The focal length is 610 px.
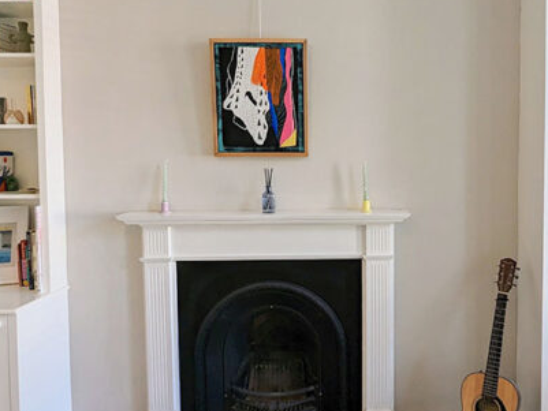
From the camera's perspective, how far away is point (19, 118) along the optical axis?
9.99 ft

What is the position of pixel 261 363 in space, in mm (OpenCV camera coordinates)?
(-54, 783, 3041)

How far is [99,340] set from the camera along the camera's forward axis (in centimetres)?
313

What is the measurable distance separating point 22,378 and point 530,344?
2181mm

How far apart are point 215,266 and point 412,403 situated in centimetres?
118

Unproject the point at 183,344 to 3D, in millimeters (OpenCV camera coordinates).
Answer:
(-422, 670, 3006)

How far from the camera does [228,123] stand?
2.97 metres

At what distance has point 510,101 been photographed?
9.28ft

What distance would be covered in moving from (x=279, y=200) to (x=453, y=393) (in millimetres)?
1288

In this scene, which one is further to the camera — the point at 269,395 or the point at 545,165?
the point at 269,395

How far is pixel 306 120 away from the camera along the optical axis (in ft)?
9.62

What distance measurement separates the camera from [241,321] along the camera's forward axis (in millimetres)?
3015

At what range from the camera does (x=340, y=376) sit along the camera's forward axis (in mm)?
2919

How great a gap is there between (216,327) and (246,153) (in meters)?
0.85

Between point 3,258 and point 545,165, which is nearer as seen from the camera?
point 545,165

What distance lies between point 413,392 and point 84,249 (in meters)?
1.76

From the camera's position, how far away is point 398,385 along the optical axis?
2.97m

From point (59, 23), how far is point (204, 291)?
143cm

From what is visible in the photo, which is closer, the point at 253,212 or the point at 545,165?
the point at 545,165

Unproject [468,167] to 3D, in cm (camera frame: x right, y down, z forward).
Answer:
(94, -19, 287)

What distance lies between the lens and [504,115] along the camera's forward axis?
9.31ft
